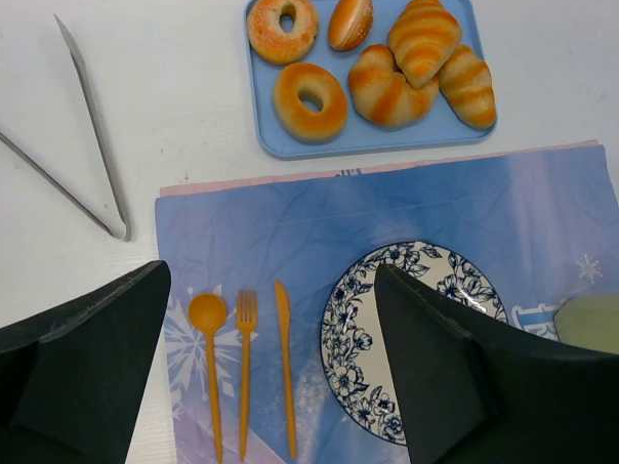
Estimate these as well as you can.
1. For a person standing where the camera is and facing the same way, which hand, left or right, is farther from the blue tray at pixel 440,128?
left
2. In a top-bottom mirrored copy of this photo, which side shows the curled croissant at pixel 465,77, right or left?
right
3. To centre the blue tray at pixel 440,128, which direction would be productive to pan, right or left?
right
